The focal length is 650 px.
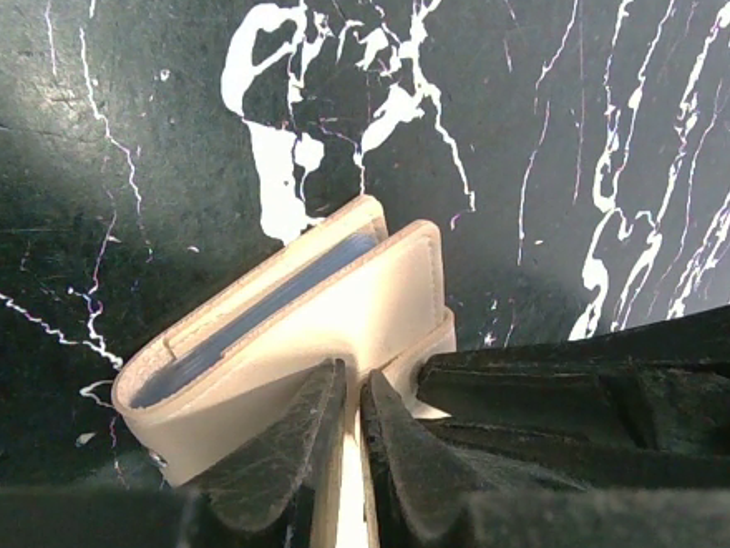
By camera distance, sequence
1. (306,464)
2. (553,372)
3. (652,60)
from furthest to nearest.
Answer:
1. (652,60)
2. (553,372)
3. (306,464)

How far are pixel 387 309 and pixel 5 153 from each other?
0.272 feet

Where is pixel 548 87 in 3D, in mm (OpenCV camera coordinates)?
(51, -52, 183)

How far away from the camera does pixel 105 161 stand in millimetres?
108

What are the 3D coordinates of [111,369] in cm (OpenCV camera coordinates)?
(-4.9, 1.9, 12.6)

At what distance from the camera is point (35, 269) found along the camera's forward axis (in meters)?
0.107

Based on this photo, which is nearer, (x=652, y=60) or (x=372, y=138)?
(x=372, y=138)

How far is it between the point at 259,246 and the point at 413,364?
5.2 centimetres

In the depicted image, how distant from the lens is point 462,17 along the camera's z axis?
14.9cm

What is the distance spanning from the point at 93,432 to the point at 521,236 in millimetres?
138

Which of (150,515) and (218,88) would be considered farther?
(218,88)

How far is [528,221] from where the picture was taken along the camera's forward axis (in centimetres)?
20.6

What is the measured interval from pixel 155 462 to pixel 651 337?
11.0 centimetres

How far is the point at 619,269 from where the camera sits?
0.272 m

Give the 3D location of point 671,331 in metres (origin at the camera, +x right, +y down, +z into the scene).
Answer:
(0.063, 0.012, 0.134)

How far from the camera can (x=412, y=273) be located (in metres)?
0.149

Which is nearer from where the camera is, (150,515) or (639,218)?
(150,515)

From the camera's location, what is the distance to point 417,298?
0.509 ft

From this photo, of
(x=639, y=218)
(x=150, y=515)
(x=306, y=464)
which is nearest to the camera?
(x=150, y=515)

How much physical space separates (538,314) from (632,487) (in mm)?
128

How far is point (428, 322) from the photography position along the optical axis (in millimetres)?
163

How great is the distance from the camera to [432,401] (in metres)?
0.169

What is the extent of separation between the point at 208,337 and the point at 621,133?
15.9 centimetres
